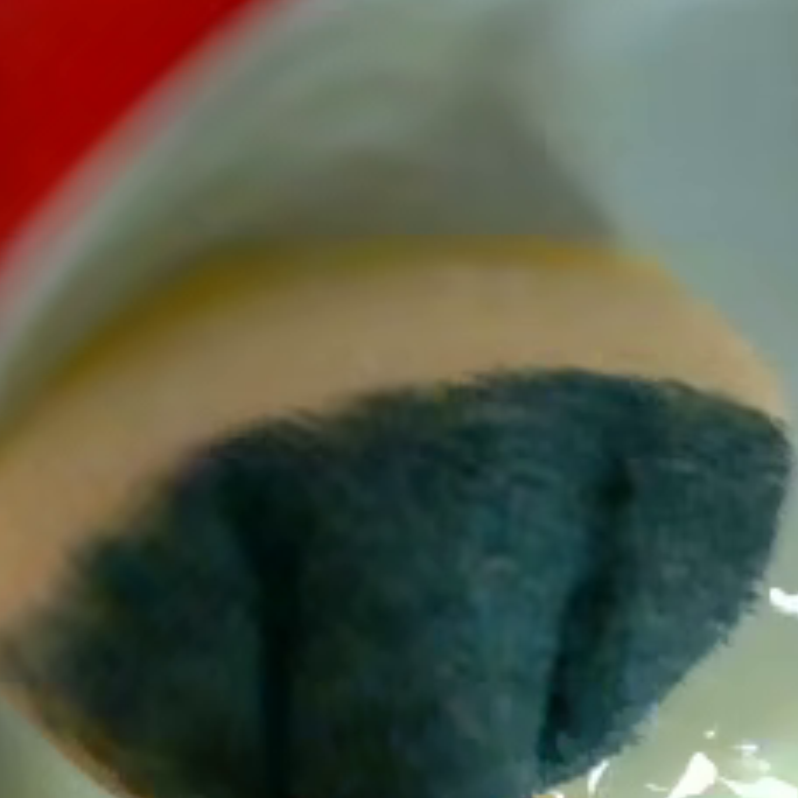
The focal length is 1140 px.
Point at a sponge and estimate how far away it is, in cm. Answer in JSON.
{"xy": [344, 561], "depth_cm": 8.0}
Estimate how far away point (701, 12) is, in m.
0.091
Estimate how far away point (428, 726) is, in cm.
7.8
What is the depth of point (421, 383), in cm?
8.4
